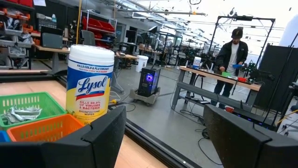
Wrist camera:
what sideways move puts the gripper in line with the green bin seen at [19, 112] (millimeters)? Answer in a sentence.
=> The TCP must translate sideways to align with the green bin seen at [19, 112], by 326 millimetres left.
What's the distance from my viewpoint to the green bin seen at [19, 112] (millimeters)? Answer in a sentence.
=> The camera is separated from the green bin seen at [19, 112] by 359 millimetres.
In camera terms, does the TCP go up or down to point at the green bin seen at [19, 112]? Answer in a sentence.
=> To point straight at the green bin seen at [19, 112], the robot's hand shifts in its camera picture down.
